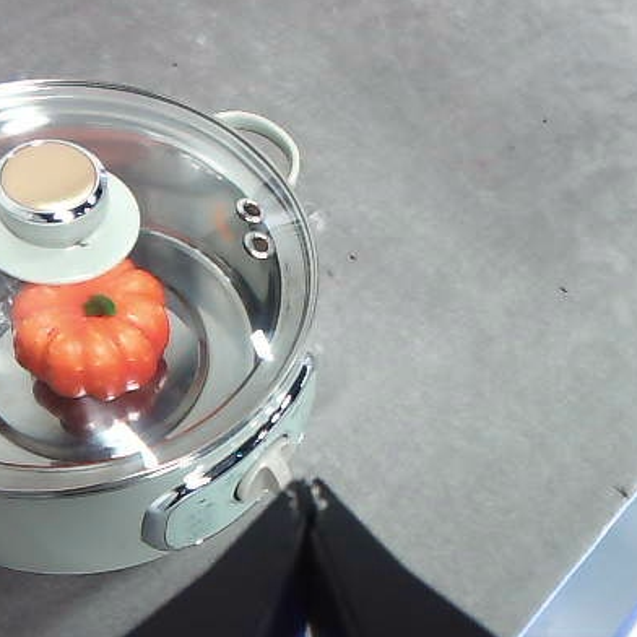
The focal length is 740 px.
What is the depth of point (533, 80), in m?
0.684
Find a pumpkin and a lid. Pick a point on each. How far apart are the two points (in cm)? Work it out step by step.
Pumpkin: at (90, 337), depth: about 37.1 cm
Lid: at (13, 174), depth: about 31.2 cm
Difference in the image plane: about 6.8 cm
Depth difference = 37.1 - 31.2 = 5.9 cm
Total distance = sqrt(difference in the image plane^2 + depth difference^2) = sqrt(6.8^2 + 5.9^2) = 9.0 cm
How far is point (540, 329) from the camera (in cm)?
54.5
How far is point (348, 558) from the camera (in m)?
0.099
